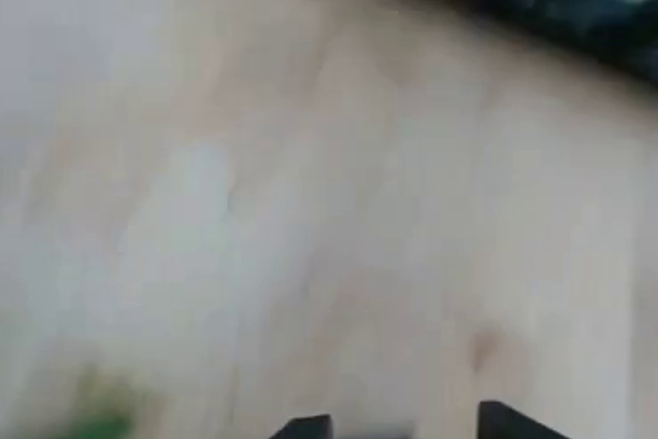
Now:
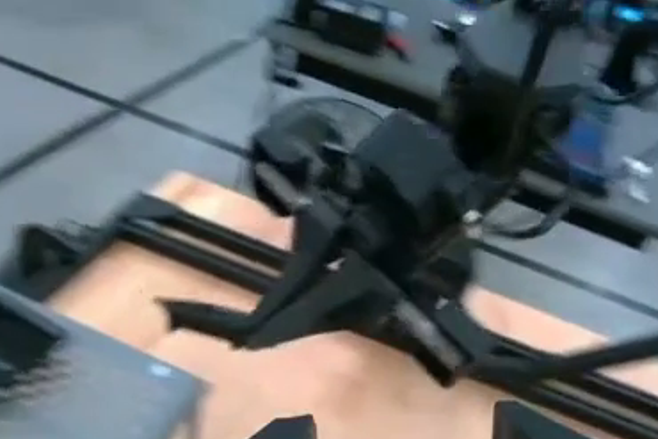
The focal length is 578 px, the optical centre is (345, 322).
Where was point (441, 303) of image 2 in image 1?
out of view
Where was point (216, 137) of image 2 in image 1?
out of view
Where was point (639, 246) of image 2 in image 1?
out of view
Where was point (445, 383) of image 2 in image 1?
moved
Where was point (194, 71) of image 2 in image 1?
out of view
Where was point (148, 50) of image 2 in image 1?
out of view
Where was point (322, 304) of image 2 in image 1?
out of view
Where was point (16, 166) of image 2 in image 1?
out of view
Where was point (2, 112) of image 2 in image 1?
out of view
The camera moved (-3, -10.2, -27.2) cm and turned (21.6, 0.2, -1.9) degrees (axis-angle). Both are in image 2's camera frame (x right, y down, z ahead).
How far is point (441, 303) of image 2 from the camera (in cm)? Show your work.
In image 1: out of view, so can't triangulate
Depth ~ 31.0 cm
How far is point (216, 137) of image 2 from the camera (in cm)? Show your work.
In image 1: out of view, so can't triangulate
Depth ~ 260.6 cm
